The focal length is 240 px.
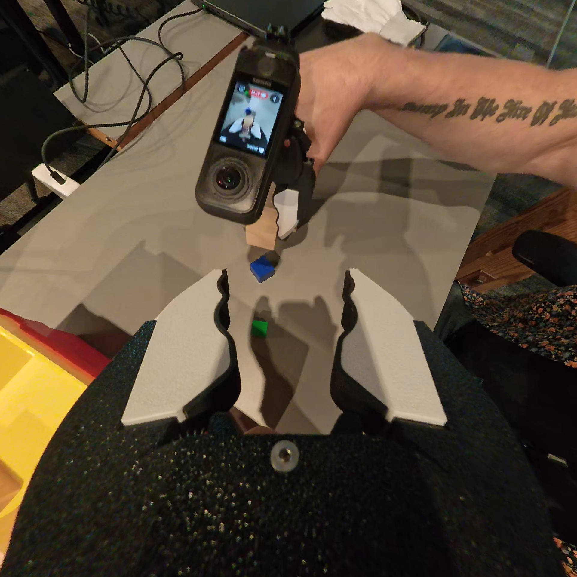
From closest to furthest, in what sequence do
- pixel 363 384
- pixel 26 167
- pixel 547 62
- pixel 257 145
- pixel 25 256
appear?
pixel 363 384 < pixel 257 145 < pixel 25 256 < pixel 26 167 < pixel 547 62

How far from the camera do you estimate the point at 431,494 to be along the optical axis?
44 millimetres

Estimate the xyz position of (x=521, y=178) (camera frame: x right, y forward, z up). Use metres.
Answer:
(1.471, 1.522, 0.694)

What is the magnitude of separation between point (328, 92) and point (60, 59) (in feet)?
7.495

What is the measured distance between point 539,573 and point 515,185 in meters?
2.117

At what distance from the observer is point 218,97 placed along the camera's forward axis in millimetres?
460

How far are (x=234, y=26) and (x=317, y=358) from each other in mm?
707

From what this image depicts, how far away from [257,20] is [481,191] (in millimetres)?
569

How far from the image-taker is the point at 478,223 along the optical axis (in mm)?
1387

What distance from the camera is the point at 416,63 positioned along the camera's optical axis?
0.212 metres

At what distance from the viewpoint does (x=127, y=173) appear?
0.395 m

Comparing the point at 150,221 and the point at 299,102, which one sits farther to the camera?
the point at 150,221

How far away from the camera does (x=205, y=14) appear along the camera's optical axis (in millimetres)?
528

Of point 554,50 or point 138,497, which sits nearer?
point 138,497

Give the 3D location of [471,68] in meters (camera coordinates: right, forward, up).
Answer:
(0.167, 0.220, 0.200)

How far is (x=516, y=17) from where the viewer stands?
204.6 cm

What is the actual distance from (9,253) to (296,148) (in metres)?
0.430

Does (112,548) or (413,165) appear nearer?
(112,548)

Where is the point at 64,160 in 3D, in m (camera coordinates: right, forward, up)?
(-1.163, 1.264, 0.666)

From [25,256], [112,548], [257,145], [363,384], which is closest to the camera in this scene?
[112,548]

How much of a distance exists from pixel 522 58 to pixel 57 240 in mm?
3172

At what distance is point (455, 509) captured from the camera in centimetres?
4.2

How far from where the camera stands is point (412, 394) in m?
0.065
